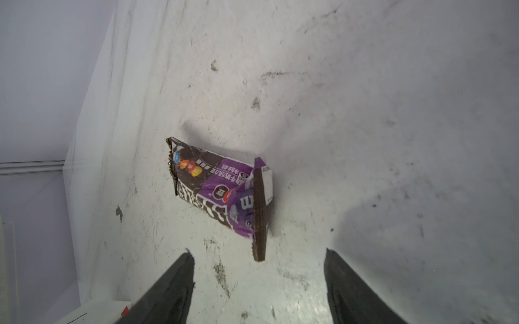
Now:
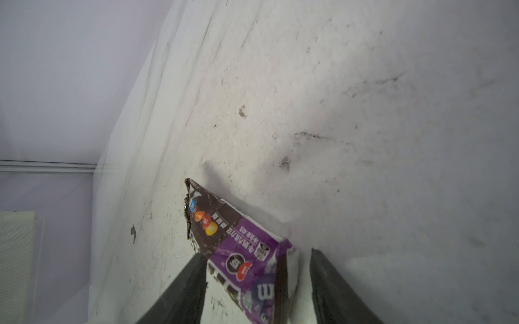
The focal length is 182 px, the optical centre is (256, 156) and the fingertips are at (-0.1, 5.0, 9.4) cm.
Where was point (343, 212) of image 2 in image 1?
[303, 130]
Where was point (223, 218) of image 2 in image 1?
[206, 163]
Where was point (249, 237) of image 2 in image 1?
[230, 170]
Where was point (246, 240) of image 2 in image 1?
[228, 173]
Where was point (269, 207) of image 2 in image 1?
[246, 145]
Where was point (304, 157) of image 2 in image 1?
[271, 94]
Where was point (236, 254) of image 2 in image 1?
[221, 185]
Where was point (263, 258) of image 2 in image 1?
[243, 182]
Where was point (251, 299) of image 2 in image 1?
[236, 211]
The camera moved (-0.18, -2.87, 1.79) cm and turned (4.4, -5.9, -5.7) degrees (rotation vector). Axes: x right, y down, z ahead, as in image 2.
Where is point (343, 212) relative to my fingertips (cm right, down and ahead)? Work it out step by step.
Same point in image 1: (303, 130)
Lens distortion: small, but non-square pixels can throw off triangulation
Depth by eye ≈ 8.9 cm
Right of the camera ≈ 4.3 cm
Down from the camera ≈ 2.6 cm
Offset = (right, down, depth) − fingertips = (4.3, 2.6, 8.9) − (-0.1, 5.0, 9.4) = (4.4, -2.4, -0.5) cm
Would closing now pinch that exact spot? no
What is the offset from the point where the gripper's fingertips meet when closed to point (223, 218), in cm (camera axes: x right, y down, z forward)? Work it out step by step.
Same point in image 1: (206, 163)
Lens distortion: small
Corrected for the turn = (206, 163) rotated by (-4.4, 5.9, 5.7) degrees = (224, 173)
Shift in y = 173 − 218 = -45 px
Pixels from centre = 173 − 156 = 17 px
Depth = (focal length × move down − pixels from centre × move ahead) ÷ shift = (182 × (-2.87) − 17 × 1.79) ÷ (-45) = (-522.34 − 30.43) ÷ (-45) = -552.77 ÷ (-45) = 12.3 cm
Right of the camera ≈ -2.2 cm
Down from the camera ≈ 4.0 cm
Offset = (right, down, depth) − fingertips = (-2.2, 4.0, 12.3) − (-0.1, 5.0, 9.4) = (-2.1, -1.0, 2.9) cm
Would closing now pinch that exact spot? no
